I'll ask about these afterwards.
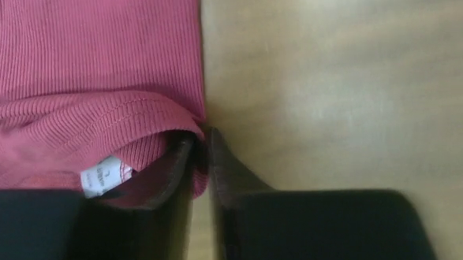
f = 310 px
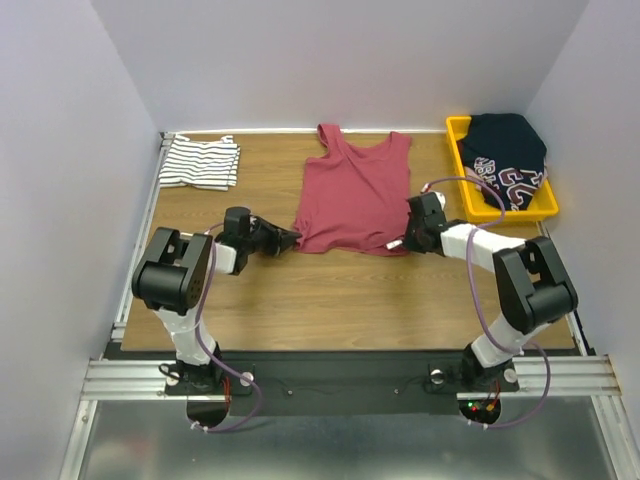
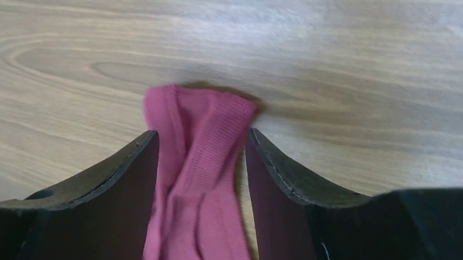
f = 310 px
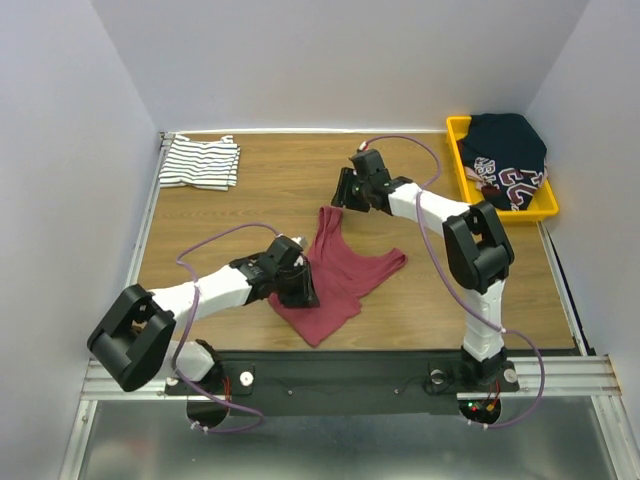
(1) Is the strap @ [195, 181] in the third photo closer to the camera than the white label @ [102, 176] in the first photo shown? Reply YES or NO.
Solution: NO.
